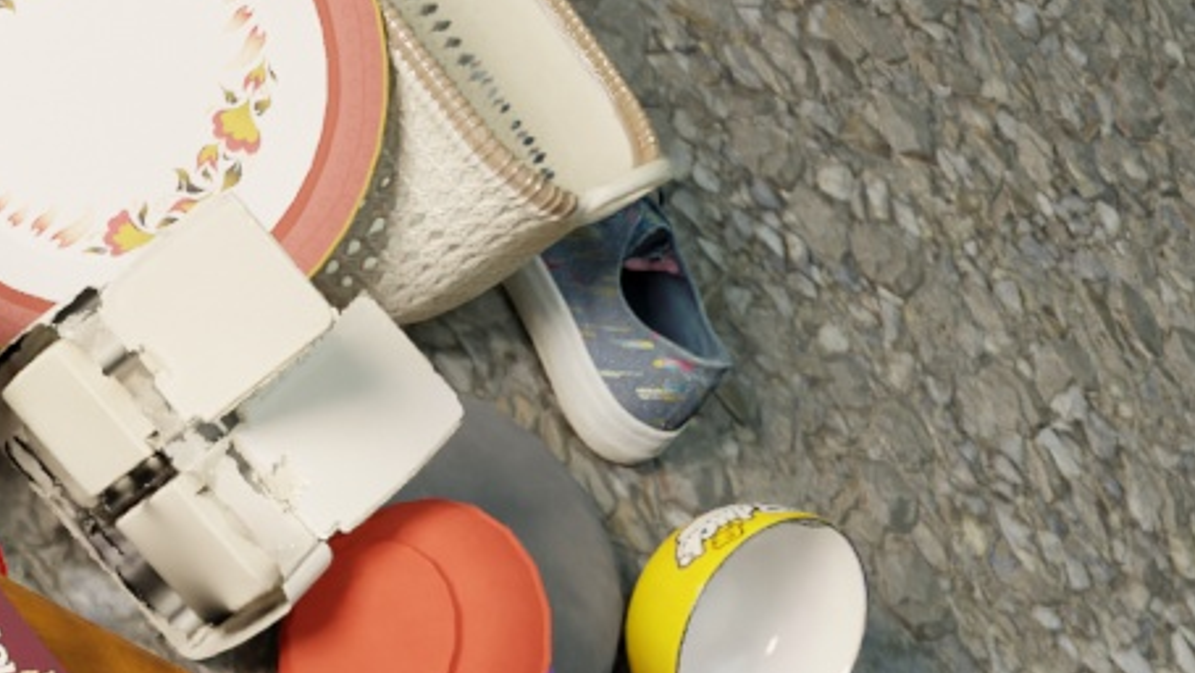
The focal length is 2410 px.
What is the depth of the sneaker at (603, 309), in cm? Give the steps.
Edge pixels: (564, 234), (668, 449)
Real span parallel to the image plane ≈ 11.6 cm
Span in pixels = √((668 - 564)² + (449 - 234)²) = 239 px
Depth = focal length · real span / span in pixels = 2410 · 11.6 / 239 = 117.0 cm
